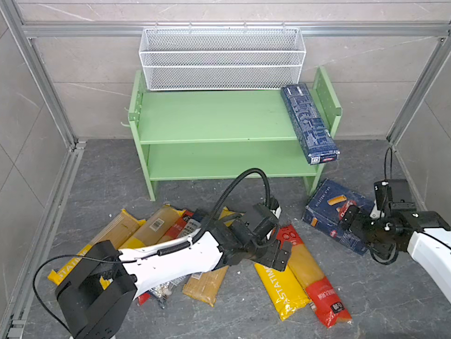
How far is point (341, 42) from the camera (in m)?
0.987
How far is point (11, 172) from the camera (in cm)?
92.0
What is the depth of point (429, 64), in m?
1.018
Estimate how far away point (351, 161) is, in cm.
116.8
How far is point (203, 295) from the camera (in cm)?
85.3
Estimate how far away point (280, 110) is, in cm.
92.8
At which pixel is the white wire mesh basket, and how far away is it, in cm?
(218, 62), 101.9 cm
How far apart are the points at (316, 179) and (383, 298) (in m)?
0.355
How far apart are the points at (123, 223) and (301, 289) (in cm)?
52.6
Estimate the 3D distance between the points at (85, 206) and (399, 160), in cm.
110.4
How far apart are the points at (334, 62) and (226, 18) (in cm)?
36.1
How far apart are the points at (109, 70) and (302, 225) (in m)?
0.751
